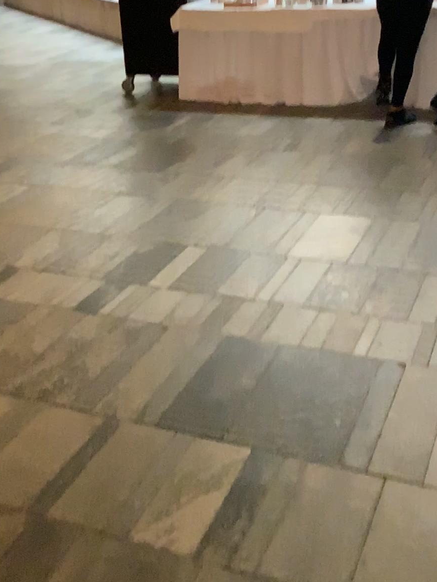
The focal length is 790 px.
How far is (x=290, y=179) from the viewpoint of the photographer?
4652 mm

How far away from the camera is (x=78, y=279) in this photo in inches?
137

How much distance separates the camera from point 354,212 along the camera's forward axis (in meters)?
4.09

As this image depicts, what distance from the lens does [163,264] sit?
142 inches

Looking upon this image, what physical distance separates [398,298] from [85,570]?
5.69ft

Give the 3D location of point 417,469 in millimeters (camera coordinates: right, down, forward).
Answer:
(555, 498, 2241)

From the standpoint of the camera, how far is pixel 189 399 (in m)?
2.61

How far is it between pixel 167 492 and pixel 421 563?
0.69 m

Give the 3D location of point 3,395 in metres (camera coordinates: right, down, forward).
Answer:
(-0.72, 0.35, 2.68)

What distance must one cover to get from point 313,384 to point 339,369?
5.1 inches

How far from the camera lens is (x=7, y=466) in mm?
2338

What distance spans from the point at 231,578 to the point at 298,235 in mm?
2186

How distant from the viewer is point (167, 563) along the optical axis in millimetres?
1968

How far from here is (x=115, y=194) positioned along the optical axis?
454cm

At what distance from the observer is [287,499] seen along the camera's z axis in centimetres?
215

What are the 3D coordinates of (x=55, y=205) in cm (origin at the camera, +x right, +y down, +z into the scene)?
(-90, -48, 439)
